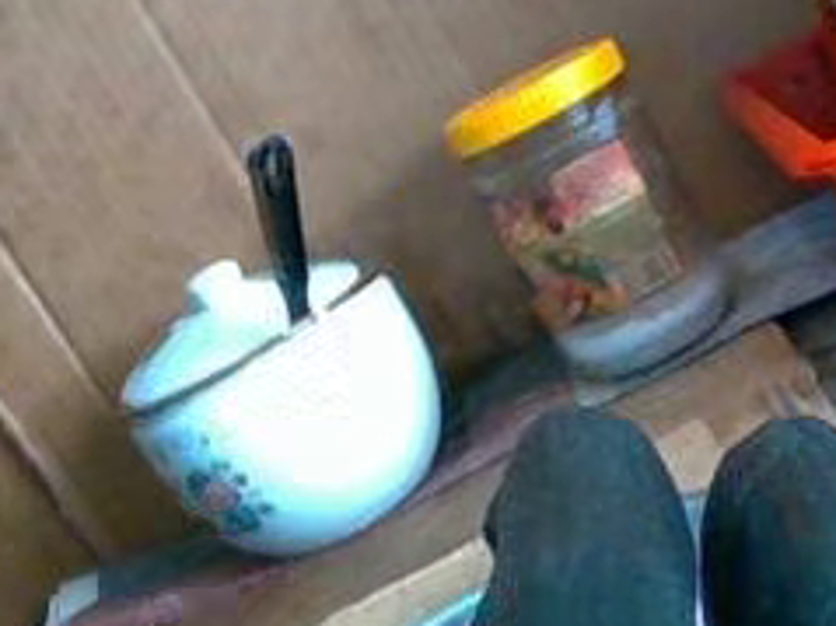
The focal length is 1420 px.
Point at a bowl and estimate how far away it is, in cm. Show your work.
Location: (313, 435)
Edges: (187, 507), (432, 364)
Span in pixels = sqrt((432 - 187)**2 + (507 - 364)**2) = 284 px
Physical span ~ 10.2 cm
Distance from the camera = focal length * physical span / span in pixels = 1420 * 10.2 / 284 = 51.0 cm
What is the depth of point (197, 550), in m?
0.59
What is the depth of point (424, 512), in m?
0.51
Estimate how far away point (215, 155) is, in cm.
58.5
